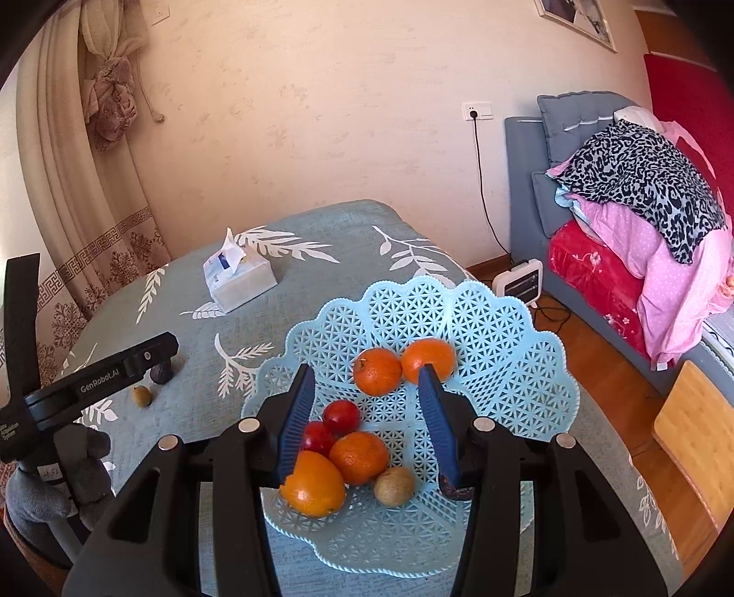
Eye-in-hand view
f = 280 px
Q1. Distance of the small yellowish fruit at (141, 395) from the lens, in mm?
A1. The camera is 245 millimetres from the small yellowish fruit at (141, 395).

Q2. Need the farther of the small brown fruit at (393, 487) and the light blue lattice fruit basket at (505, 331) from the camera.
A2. It's the light blue lattice fruit basket.

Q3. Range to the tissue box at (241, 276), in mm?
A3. The depth is 360 millimetres.

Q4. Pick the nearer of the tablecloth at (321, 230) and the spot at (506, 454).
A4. The spot at (506, 454), I think.

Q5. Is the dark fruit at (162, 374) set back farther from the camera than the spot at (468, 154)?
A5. no

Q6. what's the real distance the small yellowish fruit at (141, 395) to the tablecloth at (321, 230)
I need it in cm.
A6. I get 40.3 centimetres.

